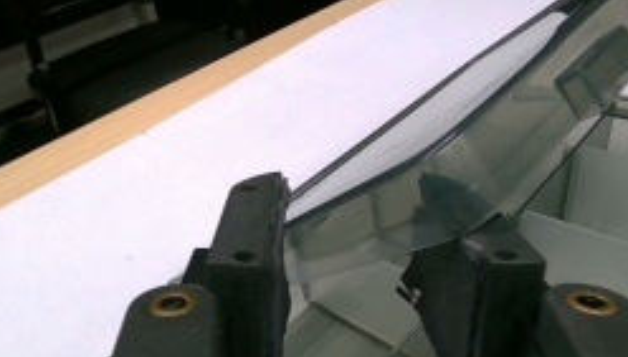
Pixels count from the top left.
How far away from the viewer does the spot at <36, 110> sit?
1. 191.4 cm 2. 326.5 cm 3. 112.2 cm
1
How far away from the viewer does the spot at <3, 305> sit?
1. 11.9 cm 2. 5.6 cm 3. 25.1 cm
3
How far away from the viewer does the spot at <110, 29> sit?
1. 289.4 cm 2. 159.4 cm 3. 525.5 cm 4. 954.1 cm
2
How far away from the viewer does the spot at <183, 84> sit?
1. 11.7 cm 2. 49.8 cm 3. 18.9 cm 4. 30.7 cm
2
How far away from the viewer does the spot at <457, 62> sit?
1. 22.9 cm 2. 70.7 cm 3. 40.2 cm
3
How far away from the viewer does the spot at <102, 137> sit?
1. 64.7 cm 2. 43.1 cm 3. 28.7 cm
2
